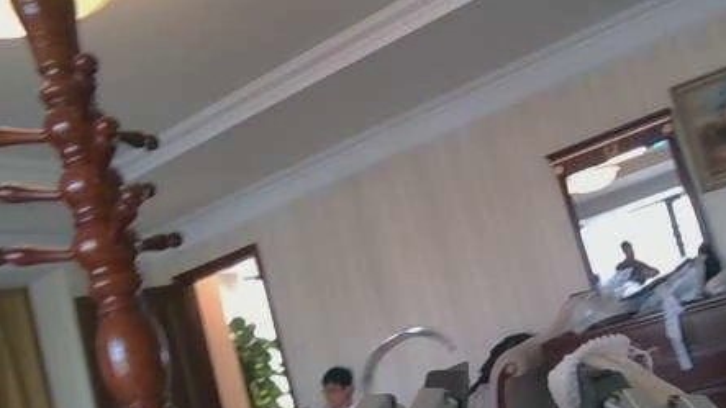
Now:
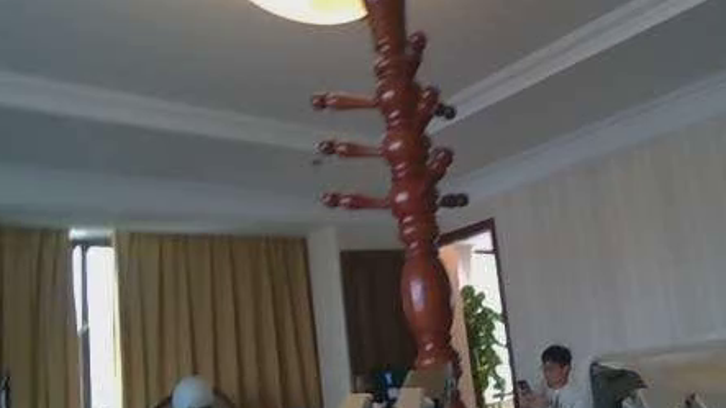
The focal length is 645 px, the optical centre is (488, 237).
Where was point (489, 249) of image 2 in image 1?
[256, 276]
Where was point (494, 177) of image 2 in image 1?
[252, 199]
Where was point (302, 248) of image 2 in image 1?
[23, 299]
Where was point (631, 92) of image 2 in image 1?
[385, 105]
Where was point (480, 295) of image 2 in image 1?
[251, 325]
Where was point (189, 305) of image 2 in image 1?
out of view
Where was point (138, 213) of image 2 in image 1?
out of view
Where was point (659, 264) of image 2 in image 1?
[430, 272]
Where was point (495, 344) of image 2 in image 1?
[274, 375]
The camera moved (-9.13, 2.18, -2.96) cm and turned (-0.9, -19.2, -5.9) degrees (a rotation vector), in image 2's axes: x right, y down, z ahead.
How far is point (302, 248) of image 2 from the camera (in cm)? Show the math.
Match in image 1: (23, 299)
Lens distortion: small
Without the rotation = (23, 299) rotated by (0.9, 19.2, 5.9) degrees = (293, 249)
Disparity in x = 293 - 302 = -9 px, too small to triangulate
Depth by eye ≈ 585.3 cm
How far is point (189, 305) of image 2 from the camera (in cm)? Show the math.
Match in image 1: out of view, so can't triangulate
Depth by eye ≈ 501.2 cm
